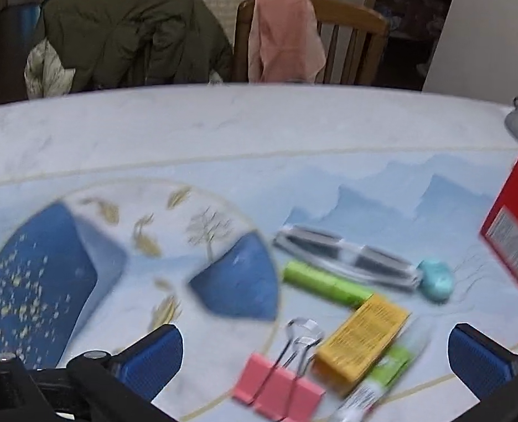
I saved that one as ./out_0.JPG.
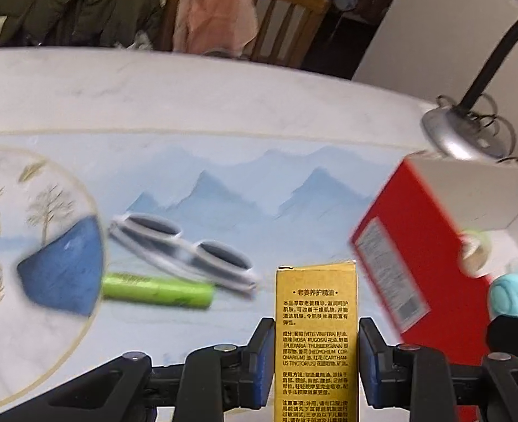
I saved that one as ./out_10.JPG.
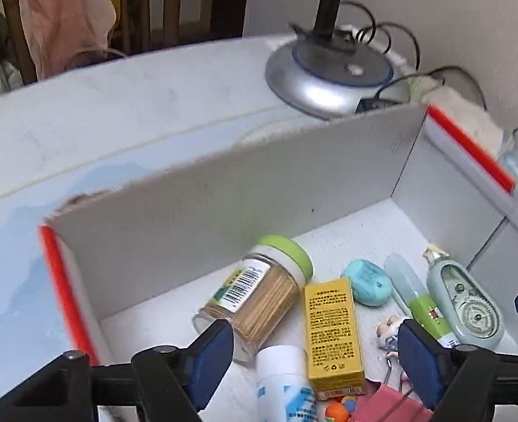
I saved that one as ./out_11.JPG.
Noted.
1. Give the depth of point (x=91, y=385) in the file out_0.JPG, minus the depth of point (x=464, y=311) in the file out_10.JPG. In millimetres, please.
-185 mm
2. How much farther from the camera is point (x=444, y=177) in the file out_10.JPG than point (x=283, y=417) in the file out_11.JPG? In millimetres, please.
157 mm
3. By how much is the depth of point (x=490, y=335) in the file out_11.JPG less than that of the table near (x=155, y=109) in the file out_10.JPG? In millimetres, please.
184 mm
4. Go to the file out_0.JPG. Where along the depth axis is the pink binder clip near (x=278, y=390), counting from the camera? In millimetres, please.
around 235 mm
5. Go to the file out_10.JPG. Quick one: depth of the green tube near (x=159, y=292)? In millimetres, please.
around 285 mm
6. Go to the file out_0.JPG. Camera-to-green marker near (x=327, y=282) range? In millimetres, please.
around 309 mm
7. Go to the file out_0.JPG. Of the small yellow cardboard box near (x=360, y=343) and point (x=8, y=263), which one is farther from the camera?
point (x=8, y=263)
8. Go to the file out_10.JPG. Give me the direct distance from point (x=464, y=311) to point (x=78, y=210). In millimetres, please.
around 314 mm
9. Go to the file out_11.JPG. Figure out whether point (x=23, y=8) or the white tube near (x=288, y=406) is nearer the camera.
the white tube near (x=288, y=406)
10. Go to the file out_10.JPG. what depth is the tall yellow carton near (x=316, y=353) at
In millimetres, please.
around 134 mm
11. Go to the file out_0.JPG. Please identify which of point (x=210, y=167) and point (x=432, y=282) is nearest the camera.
point (x=432, y=282)
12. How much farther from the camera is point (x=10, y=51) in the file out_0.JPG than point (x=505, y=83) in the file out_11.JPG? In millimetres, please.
2104 mm
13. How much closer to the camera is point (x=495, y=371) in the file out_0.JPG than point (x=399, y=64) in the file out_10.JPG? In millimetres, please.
977 mm
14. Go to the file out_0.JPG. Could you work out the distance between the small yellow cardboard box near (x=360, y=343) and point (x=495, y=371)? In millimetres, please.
around 164 mm
